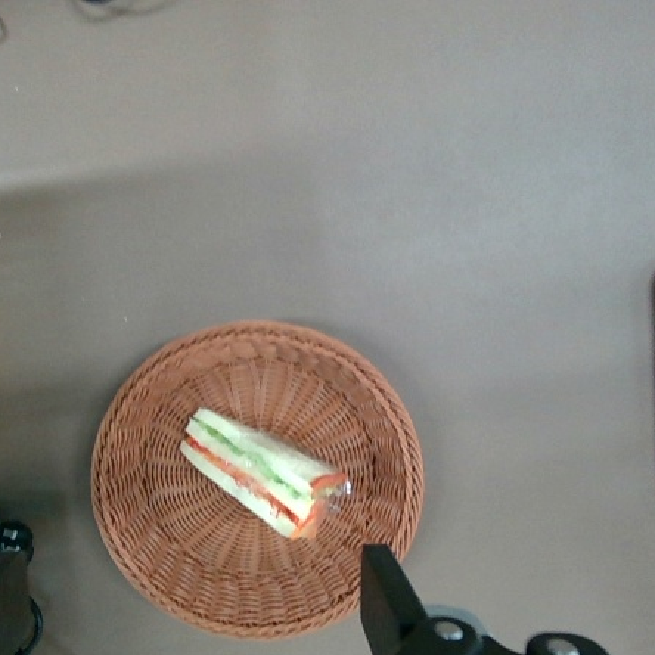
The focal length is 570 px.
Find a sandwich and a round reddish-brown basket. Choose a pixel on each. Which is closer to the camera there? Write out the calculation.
Sandwich: pixel (263, 472), depth ~ 46.0 cm
Round reddish-brown basket: pixel (242, 583), depth ~ 55.3 cm
Compare the depths: 46.0 < 55.3
Closer to the camera: sandwich
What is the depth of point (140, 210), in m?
0.53
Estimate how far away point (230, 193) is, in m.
0.52
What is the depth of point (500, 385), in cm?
54.8
